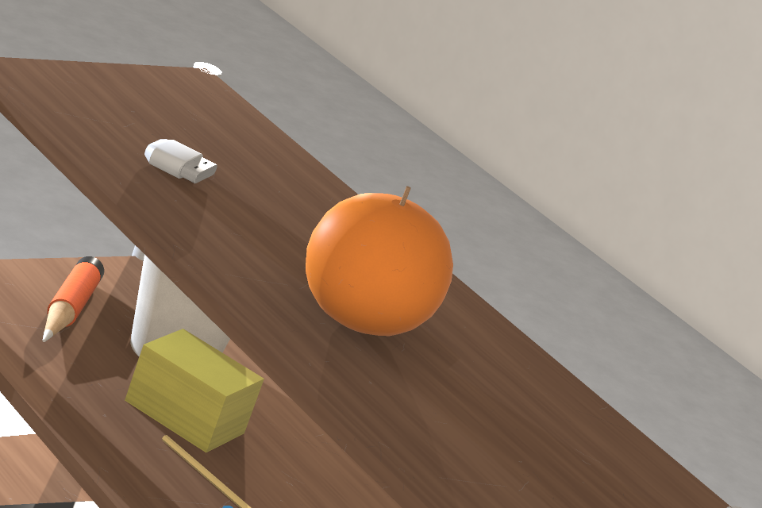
Where along the depth axis is the plug located at (179, 160), counting from the camera?
(1) 1.12 m
(2) 0.46 m
(3) 0.30 m
(4) 0.72 m
1
dist the spot at pixel (36, 468) to the block located at (194, 390)?
(1) 0.24 m
(2) 0.12 m
1
How far is the marker located at (73, 295) from me, looking through this camera?
(1) 1.23 m
(2) 0.57 m
(3) 0.27 m
(4) 0.12 m
1
